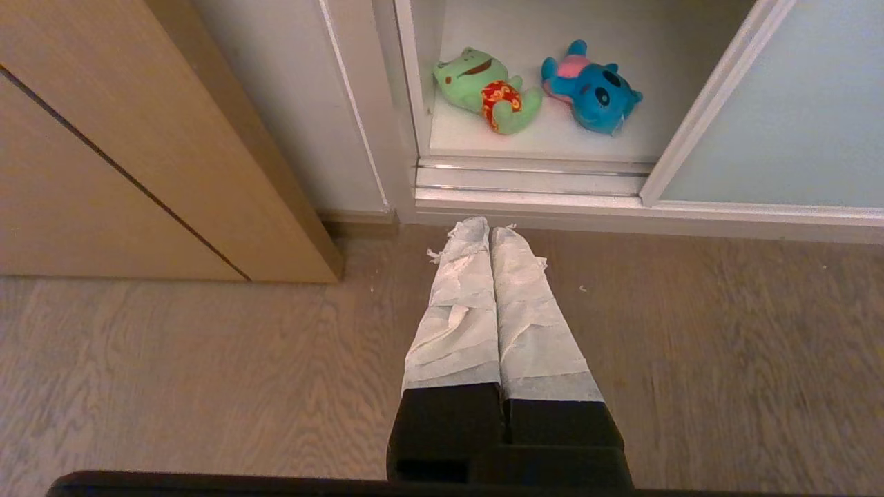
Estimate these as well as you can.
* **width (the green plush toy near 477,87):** 100 mm
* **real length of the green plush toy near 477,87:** 181 mm
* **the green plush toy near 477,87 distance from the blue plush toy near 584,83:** 175 mm
